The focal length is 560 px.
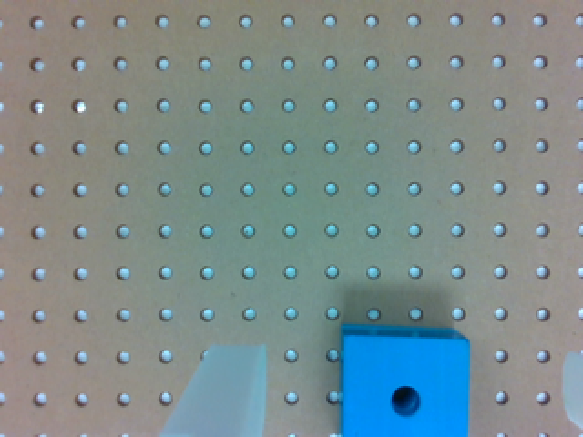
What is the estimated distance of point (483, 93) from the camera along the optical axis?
33.2 centimetres

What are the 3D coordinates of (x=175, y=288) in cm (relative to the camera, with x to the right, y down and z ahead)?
(-6.9, 4.2, 33.1)

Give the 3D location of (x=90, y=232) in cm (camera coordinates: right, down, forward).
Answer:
(-11.9, 0.9, 33.1)

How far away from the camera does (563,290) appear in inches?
13.05

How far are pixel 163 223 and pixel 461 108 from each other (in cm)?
18.9

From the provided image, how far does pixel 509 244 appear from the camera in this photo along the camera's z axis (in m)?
0.33

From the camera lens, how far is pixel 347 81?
0.33 metres

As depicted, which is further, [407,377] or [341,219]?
[341,219]

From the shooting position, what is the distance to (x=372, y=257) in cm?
33.1

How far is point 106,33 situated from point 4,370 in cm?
20.7

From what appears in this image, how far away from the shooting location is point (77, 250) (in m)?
0.33

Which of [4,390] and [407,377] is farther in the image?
[4,390]

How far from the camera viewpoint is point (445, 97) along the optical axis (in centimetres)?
33.2

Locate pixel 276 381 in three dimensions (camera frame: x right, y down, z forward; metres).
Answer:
(-0.010, 0.097, 0.330)

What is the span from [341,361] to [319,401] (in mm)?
40

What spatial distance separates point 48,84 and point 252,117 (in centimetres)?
12.1

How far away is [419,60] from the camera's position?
1.092 ft

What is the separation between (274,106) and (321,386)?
16.8cm

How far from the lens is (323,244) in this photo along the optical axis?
33.1 cm

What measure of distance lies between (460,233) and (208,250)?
0.15 m
